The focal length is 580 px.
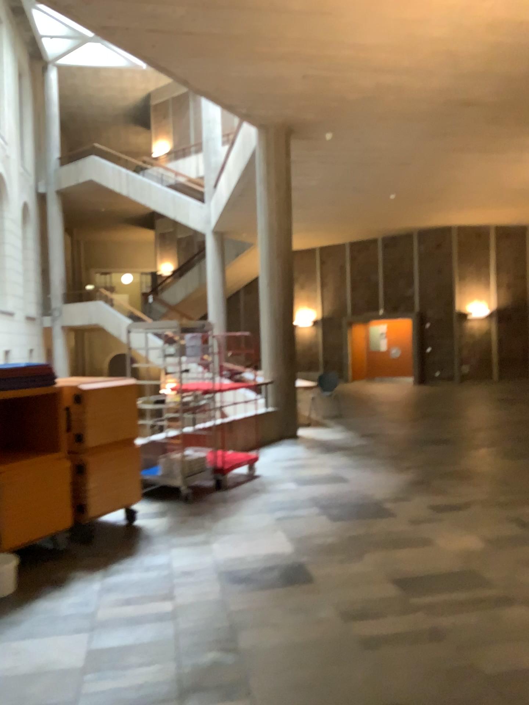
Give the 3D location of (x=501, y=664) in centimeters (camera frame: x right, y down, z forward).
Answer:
(112, 149, 275)

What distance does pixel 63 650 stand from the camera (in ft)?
9.78

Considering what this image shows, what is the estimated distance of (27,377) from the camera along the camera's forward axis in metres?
4.28

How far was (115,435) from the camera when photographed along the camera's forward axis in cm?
485

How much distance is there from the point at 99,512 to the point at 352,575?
2.10 metres

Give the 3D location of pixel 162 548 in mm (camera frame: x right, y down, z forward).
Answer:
(-784, 1504, 4418)

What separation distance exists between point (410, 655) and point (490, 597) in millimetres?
871

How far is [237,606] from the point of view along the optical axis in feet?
11.3

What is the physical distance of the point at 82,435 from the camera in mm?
4562

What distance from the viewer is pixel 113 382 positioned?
15.6 ft

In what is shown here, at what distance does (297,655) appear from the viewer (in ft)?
9.44

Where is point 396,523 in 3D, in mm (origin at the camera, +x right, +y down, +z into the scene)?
(1071, 1412, 4742)

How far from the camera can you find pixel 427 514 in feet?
16.0

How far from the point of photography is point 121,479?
4.89m

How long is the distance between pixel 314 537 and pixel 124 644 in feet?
6.21
